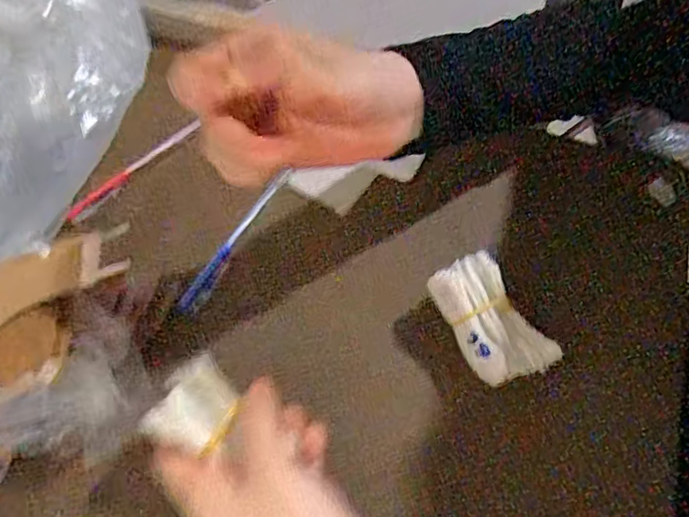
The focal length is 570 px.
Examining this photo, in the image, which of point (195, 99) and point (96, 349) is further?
point (96, 349)

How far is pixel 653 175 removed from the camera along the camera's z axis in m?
0.407

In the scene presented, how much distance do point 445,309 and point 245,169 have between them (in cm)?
14.3

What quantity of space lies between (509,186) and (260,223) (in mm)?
185

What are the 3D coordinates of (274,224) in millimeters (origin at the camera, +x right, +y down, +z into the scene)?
(-48, -23, 395)

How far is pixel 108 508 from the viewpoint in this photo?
32.2 centimetres

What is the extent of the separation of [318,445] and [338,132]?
161 millimetres

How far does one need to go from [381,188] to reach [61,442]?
24.9 centimetres

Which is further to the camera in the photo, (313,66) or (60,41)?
(60,41)

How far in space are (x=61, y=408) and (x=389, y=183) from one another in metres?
0.245

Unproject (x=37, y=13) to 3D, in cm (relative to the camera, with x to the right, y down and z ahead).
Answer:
(-17.3, -13.9, 33.5)

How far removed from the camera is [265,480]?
277 millimetres

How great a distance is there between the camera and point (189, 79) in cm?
25.5

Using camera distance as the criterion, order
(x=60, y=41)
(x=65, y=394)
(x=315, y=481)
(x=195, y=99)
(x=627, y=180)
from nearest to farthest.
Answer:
(x=195, y=99) < (x=315, y=481) < (x=65, y=394) < (x=60, y=41) < (x=627, y=180)

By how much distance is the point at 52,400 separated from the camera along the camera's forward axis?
31.4 cm

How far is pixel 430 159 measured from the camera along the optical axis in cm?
40.7

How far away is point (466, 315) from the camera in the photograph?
330 millimetres

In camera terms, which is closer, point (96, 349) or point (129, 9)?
point (96, 349)

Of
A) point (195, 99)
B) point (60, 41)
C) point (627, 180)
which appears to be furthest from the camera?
point (627, 180)

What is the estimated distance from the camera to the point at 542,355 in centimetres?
32.1

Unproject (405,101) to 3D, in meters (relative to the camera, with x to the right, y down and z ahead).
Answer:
(0.033, -0.084, 0.303)

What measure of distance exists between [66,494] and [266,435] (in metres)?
0.117

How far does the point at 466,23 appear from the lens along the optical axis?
94.5cm
